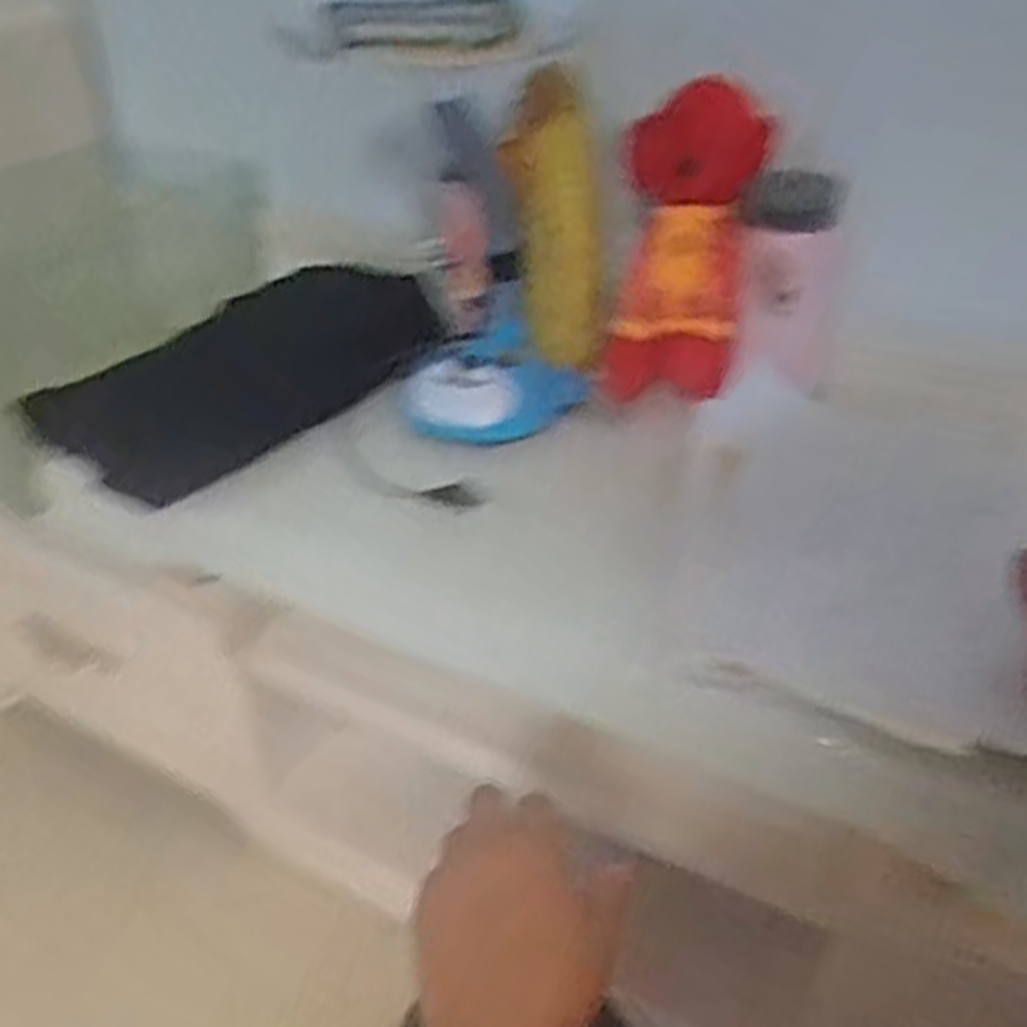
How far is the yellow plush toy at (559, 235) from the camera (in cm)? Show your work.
Edges: (543, 65), (572, 368)
True span ≈ 25.9 cm
Span in pixels = √((572 − 543)² + (368 − 65)²) = 304 px
Focal length ≈ 1060 px
Distance = focal length × true span ÷ span in pixels = 1060 × 25.9 ÷ 304 = 90.3 cm
